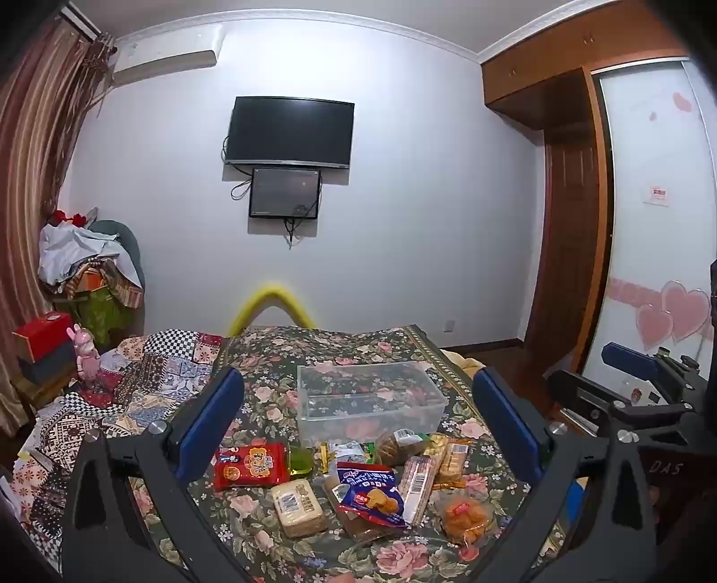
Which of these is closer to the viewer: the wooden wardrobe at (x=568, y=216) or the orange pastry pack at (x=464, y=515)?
orange pastry pack
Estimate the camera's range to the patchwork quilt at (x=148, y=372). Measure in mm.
781
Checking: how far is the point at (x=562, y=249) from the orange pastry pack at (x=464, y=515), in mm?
2275
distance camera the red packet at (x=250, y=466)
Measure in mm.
330
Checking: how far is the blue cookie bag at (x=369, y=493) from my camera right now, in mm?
244
